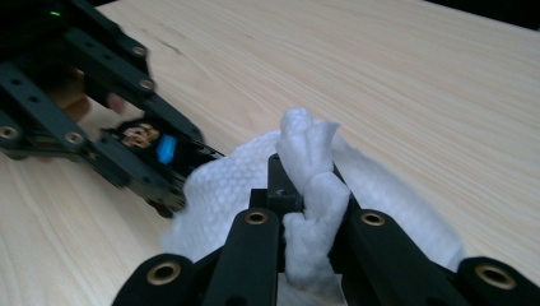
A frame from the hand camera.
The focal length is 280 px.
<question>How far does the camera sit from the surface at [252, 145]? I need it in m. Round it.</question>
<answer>0.10 m</answer>
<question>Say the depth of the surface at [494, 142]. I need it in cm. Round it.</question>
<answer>22 cm</answer>
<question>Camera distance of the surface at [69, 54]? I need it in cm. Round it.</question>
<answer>15 cm</answer>
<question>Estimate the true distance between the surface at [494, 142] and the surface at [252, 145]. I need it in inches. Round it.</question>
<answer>9 in</answer>
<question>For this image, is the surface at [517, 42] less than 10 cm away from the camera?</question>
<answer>Nope</answer>
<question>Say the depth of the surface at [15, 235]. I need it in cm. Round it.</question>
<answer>17 cm</answer>
